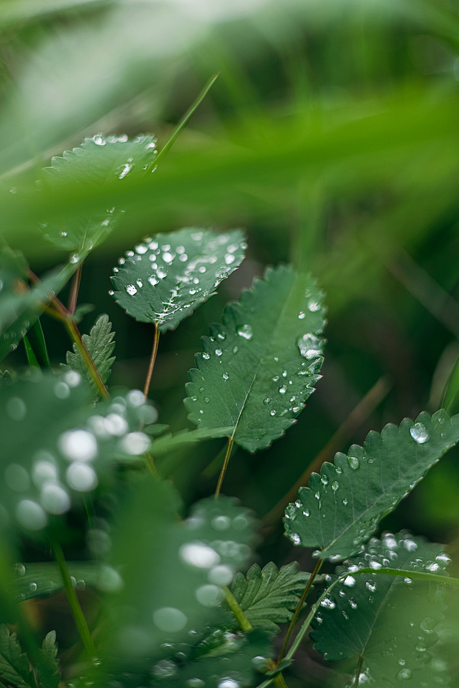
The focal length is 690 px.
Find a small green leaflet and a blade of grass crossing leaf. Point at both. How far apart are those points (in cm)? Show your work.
Small green leaflet: pixel (260, 360), depth ≈ 13.1 cm
Blade of grass crossing leaf: pixel (185, 119), depth ≈ 14.8 cm
Offset across the image ≈ 5.3 cm
Depth offset = 14.8 − 13.1 = 1.7 cm
Straight-line distance = √(offset across the image² + depth offset²) = √(5.3² + 1.7²) = 5.6 cm
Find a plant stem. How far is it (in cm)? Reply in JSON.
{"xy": [73, 602], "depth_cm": 11.9}
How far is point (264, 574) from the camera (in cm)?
12.9
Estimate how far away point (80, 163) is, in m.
0.135
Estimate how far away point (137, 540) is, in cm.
9.2
